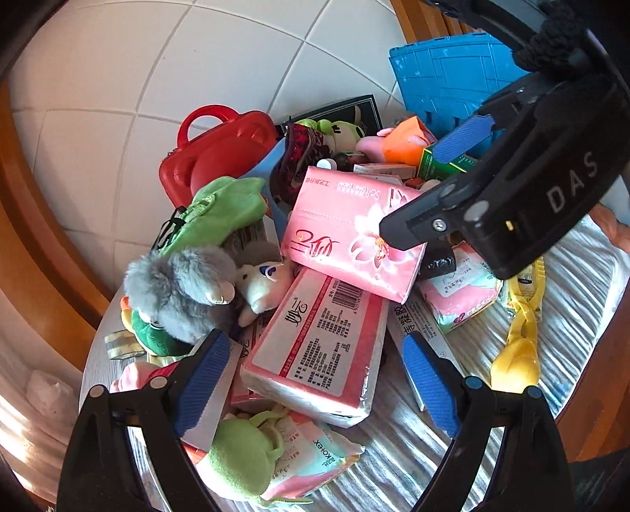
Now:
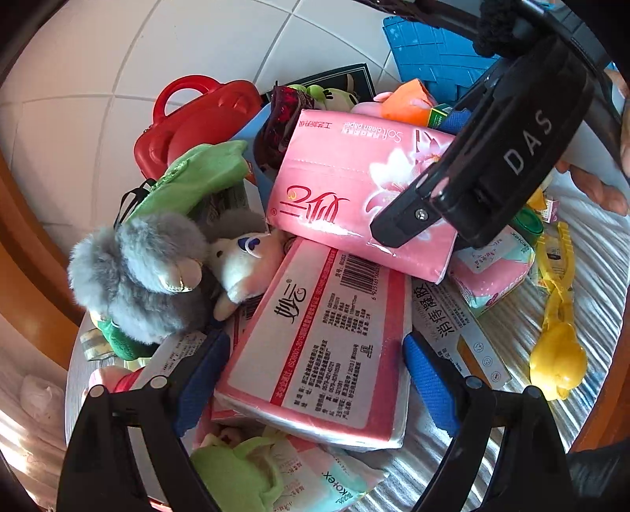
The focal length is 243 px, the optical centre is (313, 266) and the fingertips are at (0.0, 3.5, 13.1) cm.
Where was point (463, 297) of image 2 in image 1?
[433, 315]
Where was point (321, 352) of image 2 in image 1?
[314, 346]
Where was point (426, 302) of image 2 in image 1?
[403, 318]
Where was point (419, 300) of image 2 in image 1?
[397, 317]
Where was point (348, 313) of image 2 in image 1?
[335, 322]
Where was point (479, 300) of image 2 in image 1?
[446, 318]
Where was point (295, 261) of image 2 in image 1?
[301, 284]
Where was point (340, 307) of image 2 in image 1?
[330, 318]
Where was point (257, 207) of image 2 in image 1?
[273, 238]
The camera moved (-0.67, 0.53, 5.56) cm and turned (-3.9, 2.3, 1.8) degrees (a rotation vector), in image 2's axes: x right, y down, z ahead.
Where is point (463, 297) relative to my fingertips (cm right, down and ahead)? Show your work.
Match in image 1: (433, 315)
Lens distortion: too large to triangulate
Estimated depth ~ 15.7 cm
Right of the camera ~ 11.3 cm
Down from the camera ~ 2.3 cm
Offset = (right, down, depth) - fingertips = (11.3, 2.3, 15.7) - (0.0, 3.5, 13.1) = (11.3, -1.2, 2.6) cm
Between the fingers? no
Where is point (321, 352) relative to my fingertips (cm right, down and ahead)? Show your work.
Match in image 1: (314, 346)
Lens distortion: small
Corrected for the turn = (314, 346) rotated by (3.9, -2.3, -1.8) degrees = (307, 328)
Disparity in y = 328 - 352 = -24 px
Pixels from centre = 328 - 266 = 62 px
Depth = (focal length * move down - pixels from centre * move ahead) / disparity = (243 * 0.53 - 62 * 5.56) / (-24) = (128.79 - 344.72) / (-24) = -215.93 / (-24) = 9.0 cm
Right of the camera ~ 0.3 cm
Down from the camera ~ 3.4 cm
Offset = (right, down, depth) - fingertips = (0.3, 3.4, 9.0) - (0.0, 3.5, 13.1) = (0.3, -0.1, -4.1) cm
Between the fingers? maybe
